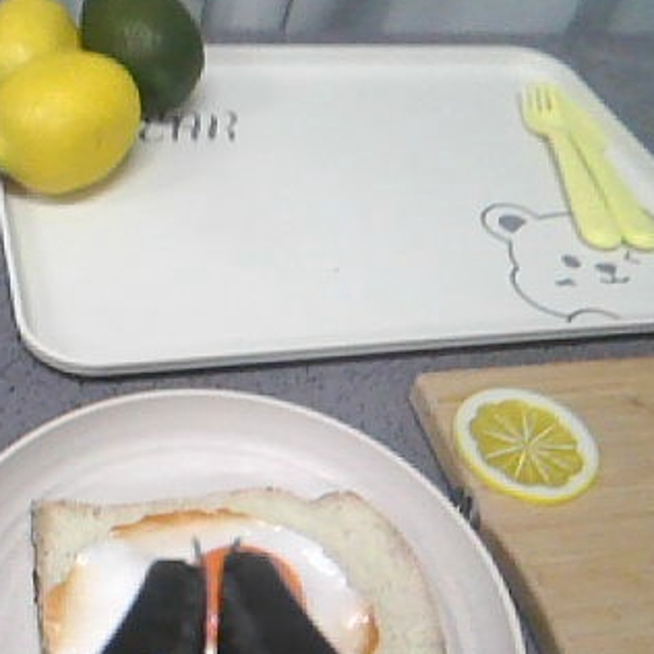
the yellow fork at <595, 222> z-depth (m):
0.542
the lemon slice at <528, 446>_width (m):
0.058
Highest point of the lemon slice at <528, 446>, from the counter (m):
0.020
